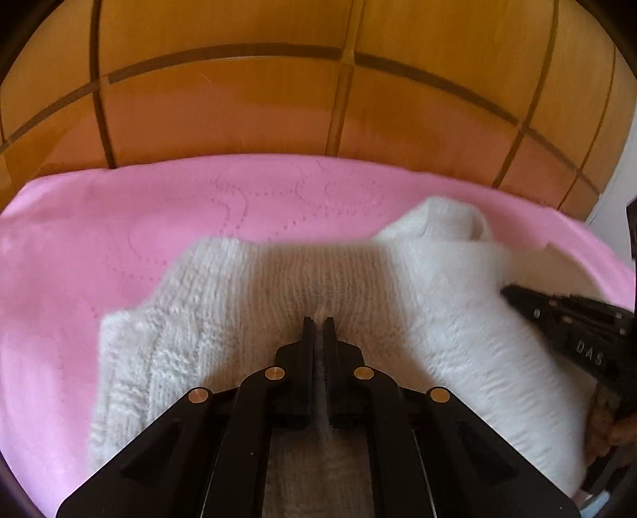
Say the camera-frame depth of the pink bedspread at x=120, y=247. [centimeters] Maybe 15.0 centimeters.
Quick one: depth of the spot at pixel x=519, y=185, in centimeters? Maybe 38.5 centimeters.
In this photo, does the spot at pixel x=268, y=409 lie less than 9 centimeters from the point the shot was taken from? Yes.
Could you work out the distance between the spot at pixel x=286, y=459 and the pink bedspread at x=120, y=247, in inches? roughly 7.5 inches
